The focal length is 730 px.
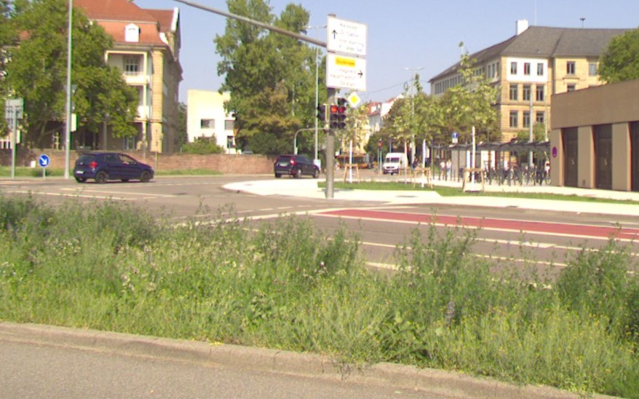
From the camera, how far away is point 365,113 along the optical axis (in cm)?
4045

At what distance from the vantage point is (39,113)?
7552 centimetres

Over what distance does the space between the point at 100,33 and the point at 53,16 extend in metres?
4.64

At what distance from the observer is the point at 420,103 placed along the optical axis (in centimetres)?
3535

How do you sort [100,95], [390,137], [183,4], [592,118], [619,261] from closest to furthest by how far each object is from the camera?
[619,261] < [183,4] < [592,118] < [390,137] < [100,95]

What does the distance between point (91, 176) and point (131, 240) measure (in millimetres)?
26343

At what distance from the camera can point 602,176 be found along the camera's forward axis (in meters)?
31.6

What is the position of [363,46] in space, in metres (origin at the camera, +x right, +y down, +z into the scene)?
(1.60, -5.30, 25.46)

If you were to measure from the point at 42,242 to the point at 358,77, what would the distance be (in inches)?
682

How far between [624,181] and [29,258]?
25988 mm

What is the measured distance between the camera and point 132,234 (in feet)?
29.9

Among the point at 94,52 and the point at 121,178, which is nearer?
the point at 121,178

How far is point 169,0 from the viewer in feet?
65.0

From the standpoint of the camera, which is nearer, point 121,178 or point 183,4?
point 183,4

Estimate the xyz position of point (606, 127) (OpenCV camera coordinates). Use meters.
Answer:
(12.68, -3.08, 30.95)

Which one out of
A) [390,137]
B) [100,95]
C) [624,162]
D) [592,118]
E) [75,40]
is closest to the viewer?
[624,162]

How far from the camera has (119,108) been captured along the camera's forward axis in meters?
78.0

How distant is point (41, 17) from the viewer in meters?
73.6

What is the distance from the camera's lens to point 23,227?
10.2 m

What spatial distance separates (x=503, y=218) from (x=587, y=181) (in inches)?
682

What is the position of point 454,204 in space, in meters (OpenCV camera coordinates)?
(3.95, 0.14, 20.95)

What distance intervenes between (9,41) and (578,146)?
6129 cm

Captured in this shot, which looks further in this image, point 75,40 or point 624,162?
point 75,40
